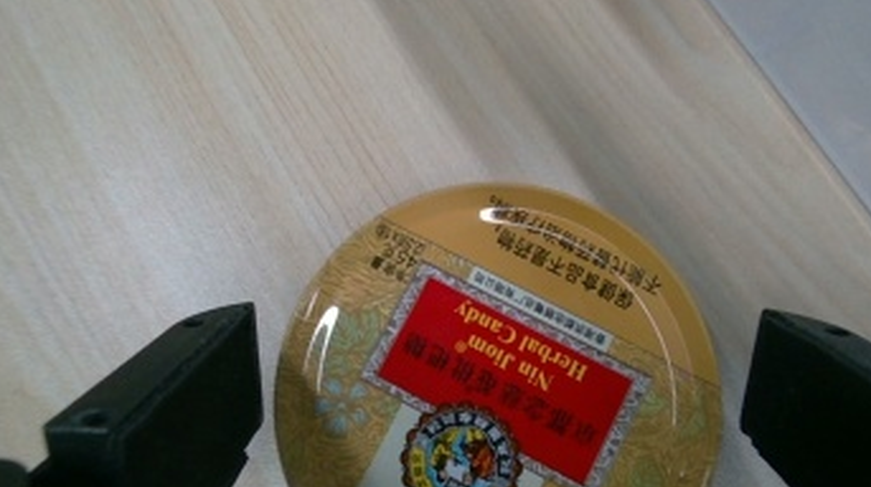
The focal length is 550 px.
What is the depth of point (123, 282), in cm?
11.5
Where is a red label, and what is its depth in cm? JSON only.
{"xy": [468, 356], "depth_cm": 8.7}
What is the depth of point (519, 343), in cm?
8.8
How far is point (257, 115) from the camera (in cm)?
11.9
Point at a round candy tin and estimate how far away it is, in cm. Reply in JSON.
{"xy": [496, 381], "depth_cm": 8.7}
